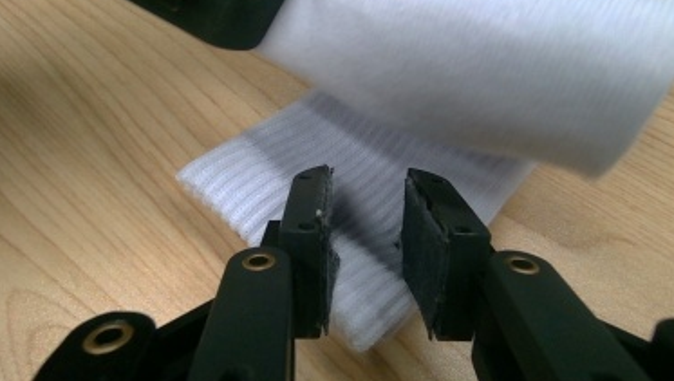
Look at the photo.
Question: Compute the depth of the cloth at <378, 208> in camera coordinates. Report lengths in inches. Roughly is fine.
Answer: about 4 in

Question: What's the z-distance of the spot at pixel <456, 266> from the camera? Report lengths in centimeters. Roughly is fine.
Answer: about 6 cm

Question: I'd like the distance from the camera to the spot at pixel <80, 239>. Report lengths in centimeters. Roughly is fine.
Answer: about 12 cm

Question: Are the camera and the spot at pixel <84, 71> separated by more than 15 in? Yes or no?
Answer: no

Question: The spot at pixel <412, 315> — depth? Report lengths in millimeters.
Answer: about 94 mm

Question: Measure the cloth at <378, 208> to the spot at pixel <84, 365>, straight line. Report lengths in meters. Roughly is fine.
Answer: about 0.07 m

